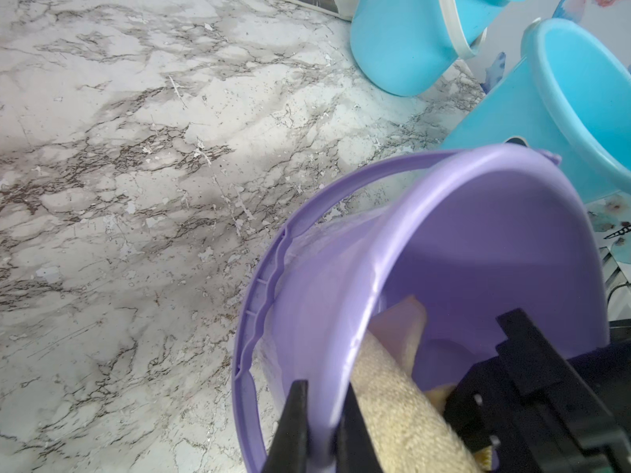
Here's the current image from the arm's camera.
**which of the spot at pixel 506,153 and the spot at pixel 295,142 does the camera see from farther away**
the spot at pixel 295,142

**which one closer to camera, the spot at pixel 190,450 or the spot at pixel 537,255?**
the spot at pixel 537,255

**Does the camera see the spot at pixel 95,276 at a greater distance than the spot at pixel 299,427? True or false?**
true

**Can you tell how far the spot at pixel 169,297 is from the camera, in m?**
0.252 m

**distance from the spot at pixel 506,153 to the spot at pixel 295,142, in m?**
0.291 m

